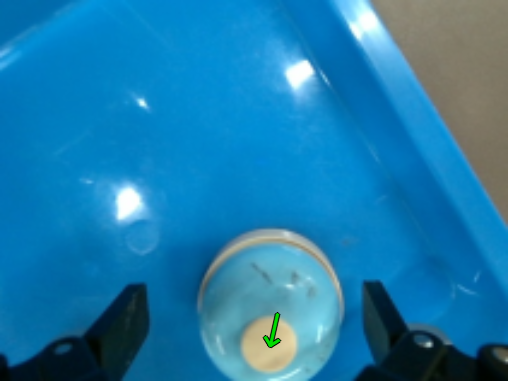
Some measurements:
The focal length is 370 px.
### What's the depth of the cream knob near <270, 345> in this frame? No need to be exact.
137mm

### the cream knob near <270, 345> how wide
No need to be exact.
21mm

